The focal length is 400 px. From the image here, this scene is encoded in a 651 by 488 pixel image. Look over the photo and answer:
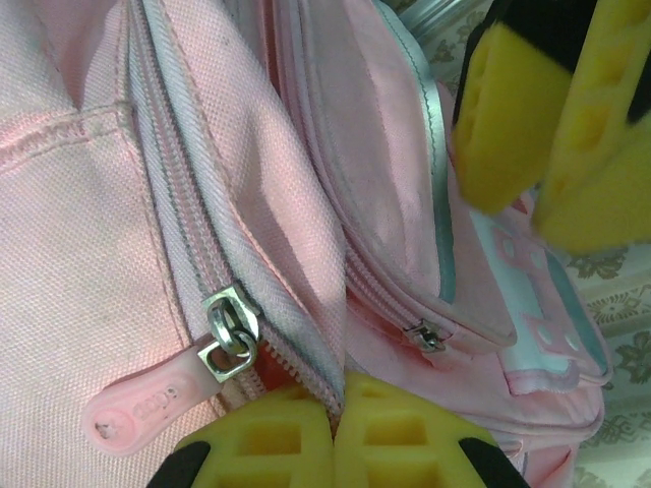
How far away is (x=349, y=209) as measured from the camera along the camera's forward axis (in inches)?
4.26

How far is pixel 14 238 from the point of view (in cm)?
7.5

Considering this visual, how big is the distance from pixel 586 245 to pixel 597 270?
533mm

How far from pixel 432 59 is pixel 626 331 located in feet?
1.753

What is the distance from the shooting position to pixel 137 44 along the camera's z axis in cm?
7.8

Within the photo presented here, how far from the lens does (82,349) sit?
76mm

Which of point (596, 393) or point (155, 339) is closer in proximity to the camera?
point (155, 339)

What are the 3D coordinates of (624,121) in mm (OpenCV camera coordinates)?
(57, -23, 75)

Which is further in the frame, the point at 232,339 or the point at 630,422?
the point at 630,422

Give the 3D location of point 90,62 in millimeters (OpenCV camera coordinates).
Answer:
(-49, -37, 80)

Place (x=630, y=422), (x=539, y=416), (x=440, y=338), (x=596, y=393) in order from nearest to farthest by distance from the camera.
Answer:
(x=440, y=338) → (x=539, y=416) → (x=596, y=393) → (x=630, y=422)

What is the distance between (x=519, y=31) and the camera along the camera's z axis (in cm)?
13.1

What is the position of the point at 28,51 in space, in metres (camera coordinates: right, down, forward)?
(-0.058, -0.038, 0.077)

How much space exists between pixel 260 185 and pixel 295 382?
4.1 cm

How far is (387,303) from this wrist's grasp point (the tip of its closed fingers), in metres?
0.034

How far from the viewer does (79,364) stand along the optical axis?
0.076 m

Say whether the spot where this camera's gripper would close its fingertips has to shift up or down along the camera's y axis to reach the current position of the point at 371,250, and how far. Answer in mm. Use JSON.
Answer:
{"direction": "up", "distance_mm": 34}

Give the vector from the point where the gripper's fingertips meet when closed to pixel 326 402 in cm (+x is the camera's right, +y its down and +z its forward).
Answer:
(-0.2, -0.6, -1.9)

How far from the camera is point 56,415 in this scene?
0.248ft

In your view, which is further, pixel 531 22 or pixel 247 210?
pixel 531 22

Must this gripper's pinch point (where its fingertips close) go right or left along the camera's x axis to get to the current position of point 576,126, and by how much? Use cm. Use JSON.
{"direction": "right", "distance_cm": 5.4}

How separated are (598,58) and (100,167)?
0.343ft

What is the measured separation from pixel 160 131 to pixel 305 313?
0.045 metres

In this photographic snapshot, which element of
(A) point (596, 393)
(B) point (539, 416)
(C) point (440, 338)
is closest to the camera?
(C) point (440, 338)

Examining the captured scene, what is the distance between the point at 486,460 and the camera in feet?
0.188

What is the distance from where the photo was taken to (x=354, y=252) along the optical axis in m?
0.108

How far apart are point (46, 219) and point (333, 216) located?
0.057 meters
